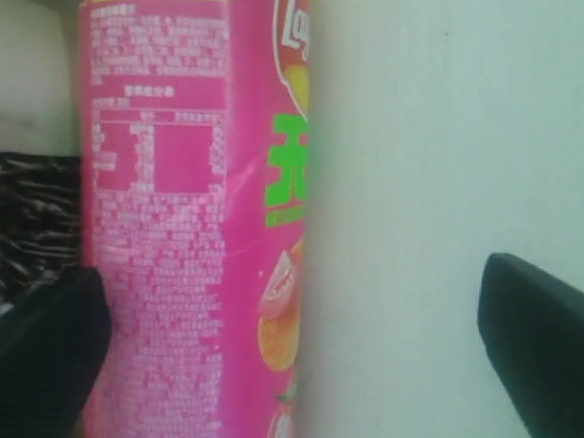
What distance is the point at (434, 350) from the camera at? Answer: Close to 168 millimeters.
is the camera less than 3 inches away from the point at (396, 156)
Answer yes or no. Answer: no
